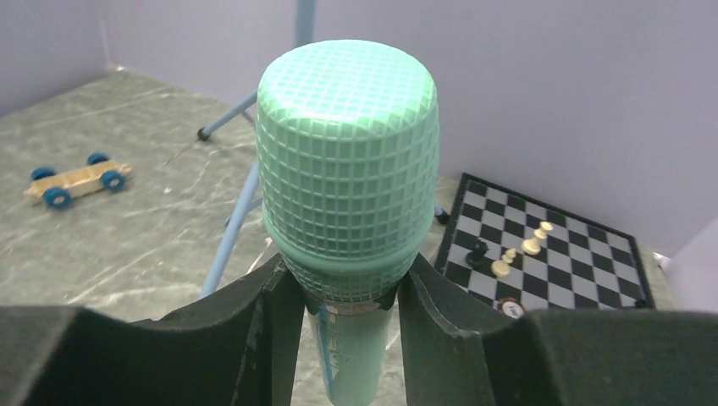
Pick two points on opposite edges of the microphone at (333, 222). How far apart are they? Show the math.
Actual size ~ 4.2 cm
Edges: (264, 222), (431, 222)
Size in pixels = 431 - 264 = 167 px
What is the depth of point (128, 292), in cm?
41.3
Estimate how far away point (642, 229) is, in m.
0.643
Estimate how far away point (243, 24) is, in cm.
65.5
